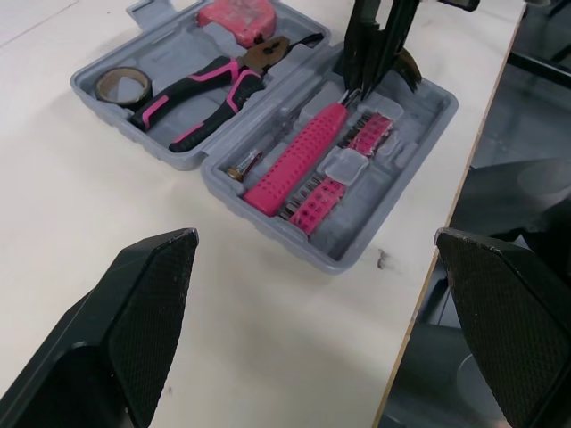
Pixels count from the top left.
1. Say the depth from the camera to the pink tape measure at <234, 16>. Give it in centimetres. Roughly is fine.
Depth: 32 centimetres.
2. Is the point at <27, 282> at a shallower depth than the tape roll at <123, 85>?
yes
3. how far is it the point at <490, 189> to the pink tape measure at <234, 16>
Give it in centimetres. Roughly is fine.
About 34 centimetres apart.
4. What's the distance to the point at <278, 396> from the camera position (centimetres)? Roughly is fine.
Its depth is about 19 centimetres.
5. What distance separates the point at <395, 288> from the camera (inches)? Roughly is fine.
Close to 9 inches.
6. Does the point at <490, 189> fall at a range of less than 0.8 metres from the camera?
yes
